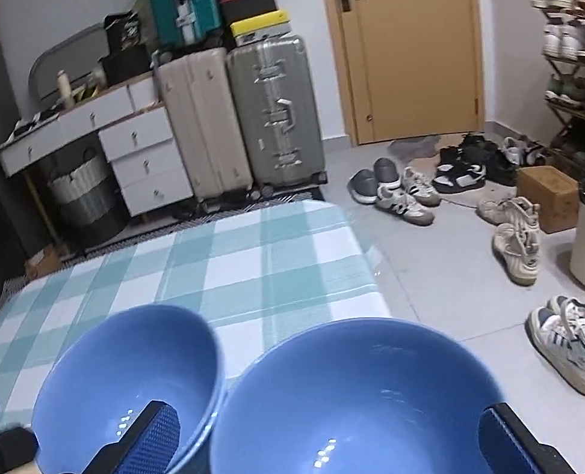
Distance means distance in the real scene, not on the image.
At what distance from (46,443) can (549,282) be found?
1.390m

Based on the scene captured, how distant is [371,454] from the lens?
0.240 metres

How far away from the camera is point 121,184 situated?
6.522 ft

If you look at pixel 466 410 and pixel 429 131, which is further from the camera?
pixel 429 131

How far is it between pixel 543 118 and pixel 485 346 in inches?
69.85

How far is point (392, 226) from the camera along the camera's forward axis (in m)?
1.547

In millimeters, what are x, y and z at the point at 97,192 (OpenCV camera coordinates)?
(-1185, -312, 2008)

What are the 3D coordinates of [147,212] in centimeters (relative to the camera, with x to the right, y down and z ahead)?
(-89.6, -17.6, 215.2)

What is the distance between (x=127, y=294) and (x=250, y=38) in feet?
5.529

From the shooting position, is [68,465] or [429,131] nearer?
[68,465]

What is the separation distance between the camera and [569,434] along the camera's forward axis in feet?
1.981

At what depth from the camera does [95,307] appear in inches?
21.66

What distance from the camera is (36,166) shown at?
6.631 ft

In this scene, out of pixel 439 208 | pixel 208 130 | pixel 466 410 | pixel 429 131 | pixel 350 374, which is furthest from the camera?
pixel 429 131

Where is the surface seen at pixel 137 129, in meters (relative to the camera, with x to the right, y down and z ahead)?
(-0.844, -0.610, 1.827)

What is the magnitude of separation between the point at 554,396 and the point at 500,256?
0.637m

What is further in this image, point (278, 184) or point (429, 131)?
point (429, 131)

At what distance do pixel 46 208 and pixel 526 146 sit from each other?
10.241 feet

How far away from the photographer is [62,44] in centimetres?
184.3

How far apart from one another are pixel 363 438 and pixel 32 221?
8.685 ft

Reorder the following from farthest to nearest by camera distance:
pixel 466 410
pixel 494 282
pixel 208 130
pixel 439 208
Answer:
pixel 208 130 > pixel 439 208 > pixel 494 282 > pixel 466 410

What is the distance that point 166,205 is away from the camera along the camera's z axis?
6.867ft

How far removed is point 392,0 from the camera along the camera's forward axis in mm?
2027
